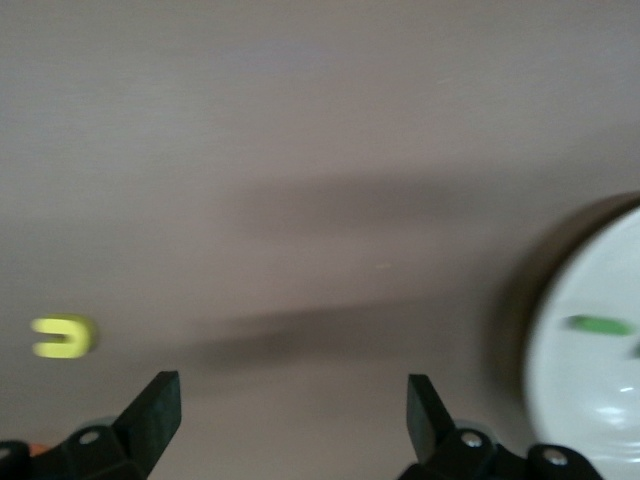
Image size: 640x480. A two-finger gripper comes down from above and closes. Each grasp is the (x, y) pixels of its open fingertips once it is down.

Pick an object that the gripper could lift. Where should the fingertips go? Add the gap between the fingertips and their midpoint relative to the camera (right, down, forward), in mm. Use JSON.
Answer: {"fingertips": [[26, 331], [112, 333]], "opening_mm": 47, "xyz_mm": [-144, 52, 219]}

